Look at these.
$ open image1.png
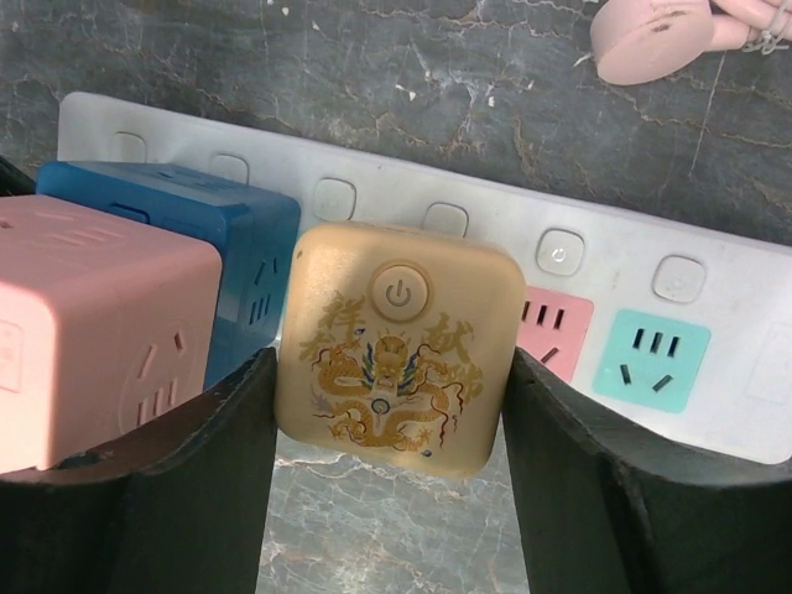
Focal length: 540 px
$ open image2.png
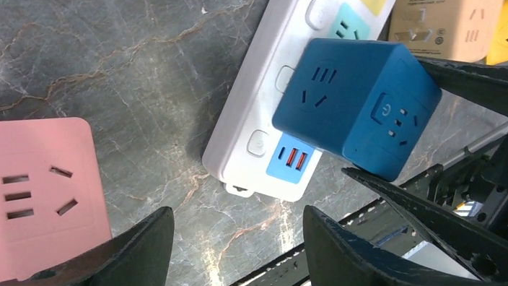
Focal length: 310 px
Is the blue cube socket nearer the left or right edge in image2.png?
Right.
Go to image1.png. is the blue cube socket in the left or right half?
Left.
